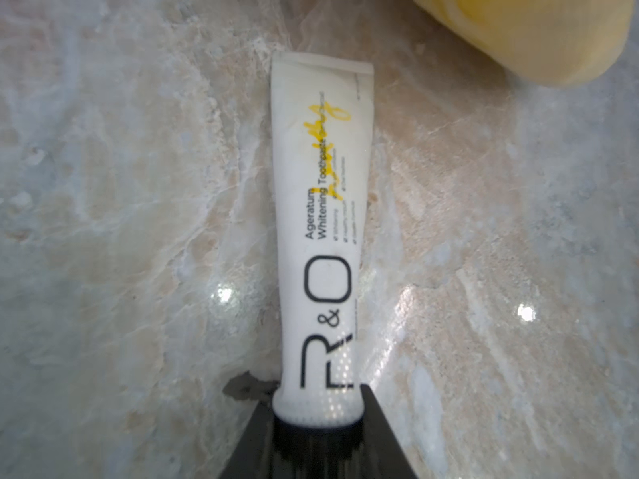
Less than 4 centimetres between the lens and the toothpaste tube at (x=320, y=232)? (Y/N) N.
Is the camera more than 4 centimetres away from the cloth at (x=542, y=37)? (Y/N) Y.
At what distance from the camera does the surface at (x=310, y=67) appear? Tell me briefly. Looks like 12.3 centimetres.
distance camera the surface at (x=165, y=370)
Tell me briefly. Close to 9.4 centimetres.
